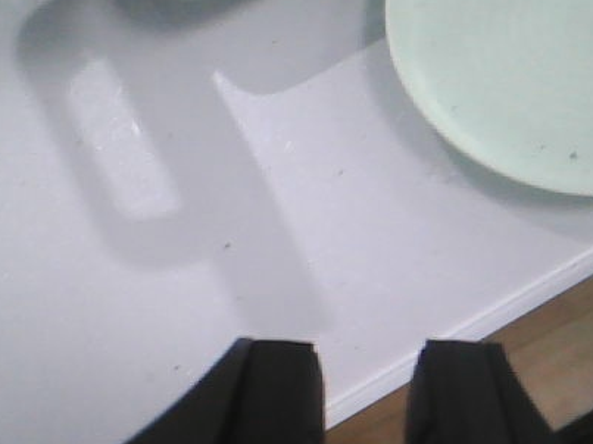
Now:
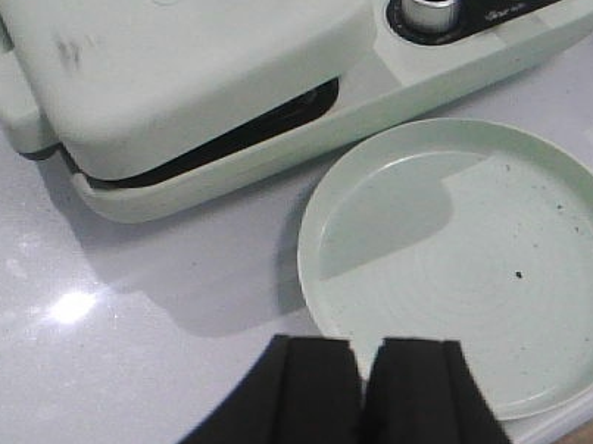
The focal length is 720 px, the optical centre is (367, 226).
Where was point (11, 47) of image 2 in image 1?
out of view
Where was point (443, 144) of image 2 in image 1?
out of view
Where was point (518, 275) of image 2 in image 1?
out of view
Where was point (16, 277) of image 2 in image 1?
[97, 71]
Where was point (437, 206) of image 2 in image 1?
out of view
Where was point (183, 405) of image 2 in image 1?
[279, 196]
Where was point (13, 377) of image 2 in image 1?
[110, 175]
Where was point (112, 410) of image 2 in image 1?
[209, 204]
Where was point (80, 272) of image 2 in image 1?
[158, 62]
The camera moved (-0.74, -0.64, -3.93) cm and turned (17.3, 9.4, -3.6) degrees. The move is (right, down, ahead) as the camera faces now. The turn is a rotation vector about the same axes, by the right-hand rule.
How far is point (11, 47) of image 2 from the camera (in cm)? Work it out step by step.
Match in image 1: out of view, so can't triangulate
Depth ≈ 36.4 cm
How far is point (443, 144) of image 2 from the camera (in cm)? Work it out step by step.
Match in image 1: out of view, so can't triangulate
Depth ≈ 43.7 cm
